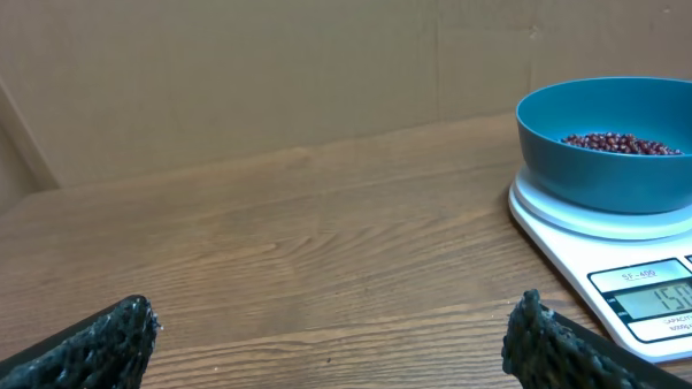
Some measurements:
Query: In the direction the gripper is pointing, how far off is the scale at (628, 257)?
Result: 15 cm from the fingertips.
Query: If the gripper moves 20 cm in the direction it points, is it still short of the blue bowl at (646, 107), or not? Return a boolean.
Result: True
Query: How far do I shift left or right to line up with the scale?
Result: Maybe 22 cm right.
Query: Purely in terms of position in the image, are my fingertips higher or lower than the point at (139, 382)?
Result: In the image, the fingertips appear higher than the point at (139, 382).
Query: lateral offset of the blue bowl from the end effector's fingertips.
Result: Estimate: 30 cm right.
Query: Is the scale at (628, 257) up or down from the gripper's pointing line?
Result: Move the gripper down.
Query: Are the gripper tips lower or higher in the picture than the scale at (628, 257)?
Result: In the picture, the gripper tips appear lower than the scale at (628, 257).
